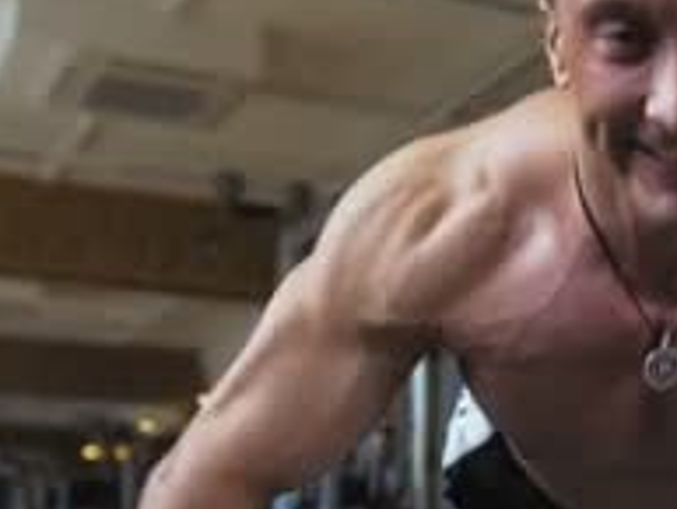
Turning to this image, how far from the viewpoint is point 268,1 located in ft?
21.7

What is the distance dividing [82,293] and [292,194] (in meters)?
3.55

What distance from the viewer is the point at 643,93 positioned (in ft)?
3.76

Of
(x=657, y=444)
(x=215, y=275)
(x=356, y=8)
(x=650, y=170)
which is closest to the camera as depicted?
(x=650, y=170)

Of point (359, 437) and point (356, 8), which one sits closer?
point (359, 437)

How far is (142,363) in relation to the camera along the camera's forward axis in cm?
1451

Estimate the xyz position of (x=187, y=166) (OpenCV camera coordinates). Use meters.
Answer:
(-0.87, -0.51, 8.90)

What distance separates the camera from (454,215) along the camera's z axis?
4.41 ft

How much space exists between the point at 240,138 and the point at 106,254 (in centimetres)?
139

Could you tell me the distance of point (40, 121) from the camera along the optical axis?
822 cm

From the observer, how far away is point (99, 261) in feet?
30.4

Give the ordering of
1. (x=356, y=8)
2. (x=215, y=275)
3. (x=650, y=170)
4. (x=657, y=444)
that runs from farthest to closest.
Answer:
(x=215, y=275)
(x=356, y=8)
(x=657, y=444)
(x=650, y=170)

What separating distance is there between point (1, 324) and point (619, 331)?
12.6m

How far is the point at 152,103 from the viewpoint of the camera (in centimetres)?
739

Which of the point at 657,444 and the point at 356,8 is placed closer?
the point at 657,444

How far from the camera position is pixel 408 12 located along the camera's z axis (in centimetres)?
665

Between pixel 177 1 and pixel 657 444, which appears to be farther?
pixel 177 1

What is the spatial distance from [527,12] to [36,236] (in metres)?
3.81

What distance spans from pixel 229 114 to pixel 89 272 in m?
2.04

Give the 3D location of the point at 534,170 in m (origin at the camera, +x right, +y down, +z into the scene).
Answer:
(0.19, -0.08, 1.36)

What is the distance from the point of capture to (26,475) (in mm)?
13312

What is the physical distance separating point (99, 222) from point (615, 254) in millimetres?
8139

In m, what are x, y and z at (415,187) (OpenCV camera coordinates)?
(0.07, -0.06, 1.36)
